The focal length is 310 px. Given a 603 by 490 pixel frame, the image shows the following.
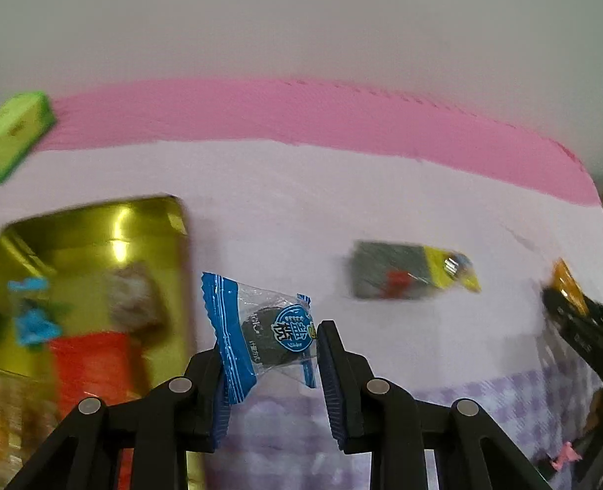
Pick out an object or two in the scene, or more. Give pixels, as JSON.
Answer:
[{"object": "blue-and-clear wrapped candy", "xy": [262, 334]}, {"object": "green box", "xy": [12, 131]}]

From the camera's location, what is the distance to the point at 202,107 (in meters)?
0.347

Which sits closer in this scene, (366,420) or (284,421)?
(366,420)

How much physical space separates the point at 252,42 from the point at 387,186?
26.5 cm

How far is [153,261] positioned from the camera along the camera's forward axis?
0.724ft

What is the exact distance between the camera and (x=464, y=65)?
361 mm

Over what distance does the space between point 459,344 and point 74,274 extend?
324mm

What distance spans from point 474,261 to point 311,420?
213mm

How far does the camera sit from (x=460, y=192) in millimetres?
322

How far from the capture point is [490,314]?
0.775 feet

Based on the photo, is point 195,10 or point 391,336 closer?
point 391,336

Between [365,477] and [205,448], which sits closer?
[205,448]

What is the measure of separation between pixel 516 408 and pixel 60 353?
0.354m

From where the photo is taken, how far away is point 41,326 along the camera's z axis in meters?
0.161

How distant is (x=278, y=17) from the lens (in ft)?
1.034

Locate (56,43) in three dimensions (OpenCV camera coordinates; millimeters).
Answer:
(-364, -313, 269)

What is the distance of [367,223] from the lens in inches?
10.76

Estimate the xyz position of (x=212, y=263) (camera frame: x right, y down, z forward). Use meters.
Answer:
(-0.069, 0.014, 0.230)
